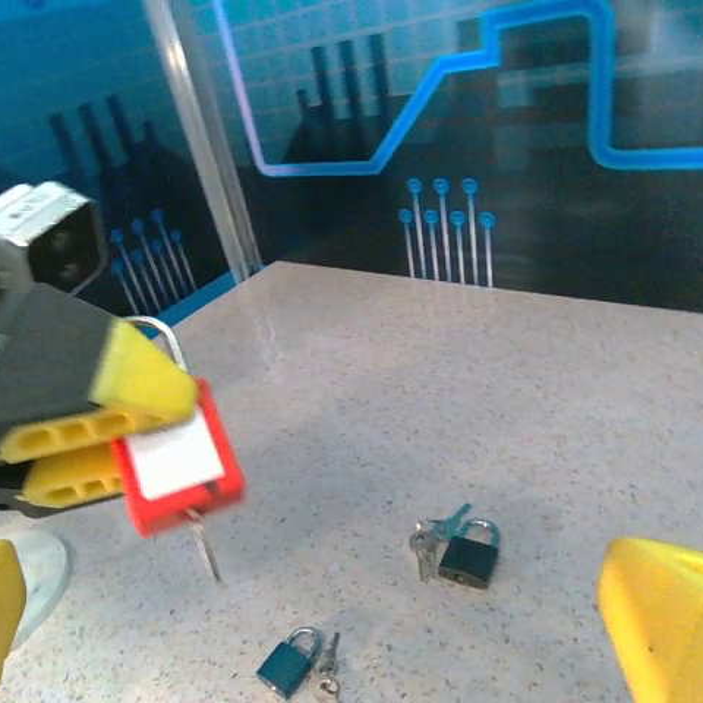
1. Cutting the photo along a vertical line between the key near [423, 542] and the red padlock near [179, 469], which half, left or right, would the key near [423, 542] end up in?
Right.
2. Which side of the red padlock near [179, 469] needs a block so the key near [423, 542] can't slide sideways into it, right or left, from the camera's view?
Right.
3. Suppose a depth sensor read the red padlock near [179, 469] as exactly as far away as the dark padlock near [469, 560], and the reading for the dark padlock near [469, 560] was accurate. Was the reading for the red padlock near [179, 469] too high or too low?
Too high.
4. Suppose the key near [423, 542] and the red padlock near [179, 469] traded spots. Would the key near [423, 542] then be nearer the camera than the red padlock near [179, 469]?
Yes.
